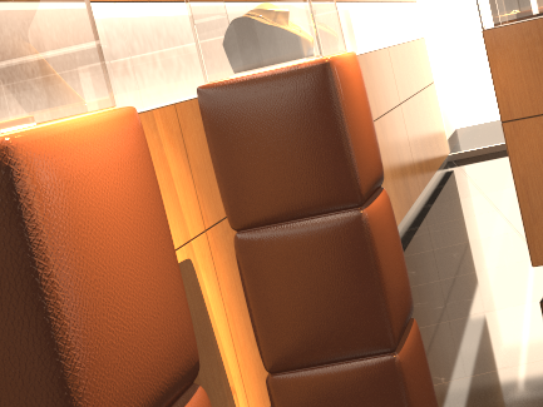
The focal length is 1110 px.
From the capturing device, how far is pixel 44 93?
1.67 m

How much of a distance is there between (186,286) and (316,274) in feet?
2.38

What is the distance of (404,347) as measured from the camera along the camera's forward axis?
146 inches

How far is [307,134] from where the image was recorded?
3.52 metres

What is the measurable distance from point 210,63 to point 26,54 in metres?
1.98

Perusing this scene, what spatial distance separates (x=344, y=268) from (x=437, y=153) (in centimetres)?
804

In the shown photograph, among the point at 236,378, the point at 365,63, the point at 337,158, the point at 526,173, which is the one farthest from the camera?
the point at 365,63

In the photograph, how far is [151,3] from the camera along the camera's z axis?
4.38 meters

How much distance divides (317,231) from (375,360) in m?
0.46

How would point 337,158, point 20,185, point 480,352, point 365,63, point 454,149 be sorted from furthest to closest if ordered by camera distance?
point 454,149 > point 365,63 > point 480,352 > point 337,158 > point 20,185

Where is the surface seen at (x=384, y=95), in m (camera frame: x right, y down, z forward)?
(0.92, -0.88, 9.04)

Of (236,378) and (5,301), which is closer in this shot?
(5,301)

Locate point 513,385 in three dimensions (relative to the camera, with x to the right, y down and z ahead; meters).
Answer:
(1.00, 0.76, 4.58)

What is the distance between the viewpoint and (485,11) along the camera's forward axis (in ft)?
19.4

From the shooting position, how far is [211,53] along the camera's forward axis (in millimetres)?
3596

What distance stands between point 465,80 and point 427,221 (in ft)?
12.5

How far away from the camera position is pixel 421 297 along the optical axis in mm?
6487

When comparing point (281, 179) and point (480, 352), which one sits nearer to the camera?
point (281, 179)

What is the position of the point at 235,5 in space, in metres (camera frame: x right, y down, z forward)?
(-0.11, -0.63, 3.55)

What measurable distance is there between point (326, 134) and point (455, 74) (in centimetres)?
917

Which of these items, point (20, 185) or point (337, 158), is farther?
point (337, 158)

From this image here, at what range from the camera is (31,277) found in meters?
1.51

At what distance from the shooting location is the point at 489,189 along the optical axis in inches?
388
